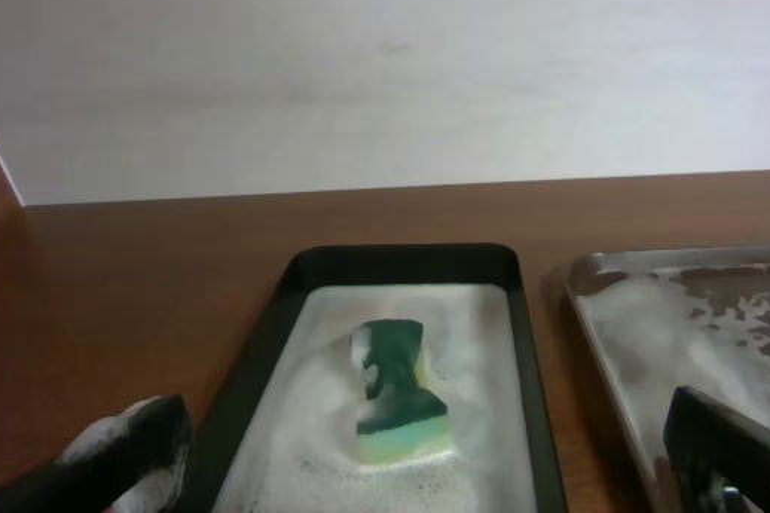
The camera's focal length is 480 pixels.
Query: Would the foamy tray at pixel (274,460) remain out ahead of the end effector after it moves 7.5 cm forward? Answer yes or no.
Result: yes
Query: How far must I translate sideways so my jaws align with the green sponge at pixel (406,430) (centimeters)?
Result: My estimate is 1.4 cm to the left.
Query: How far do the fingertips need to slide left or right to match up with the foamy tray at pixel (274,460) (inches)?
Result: 3.6 in to the left to line up with the foamy tray at pixel (274,460).
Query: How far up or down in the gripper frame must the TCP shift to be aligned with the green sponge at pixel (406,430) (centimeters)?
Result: For the arm to point straight at the green sponge at pixel (406,430), its up/down shift in gripper coordinates is 13.6 cm down.
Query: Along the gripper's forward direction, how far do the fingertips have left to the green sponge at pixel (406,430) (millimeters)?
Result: Roughly 123 mm ahead of the tips.
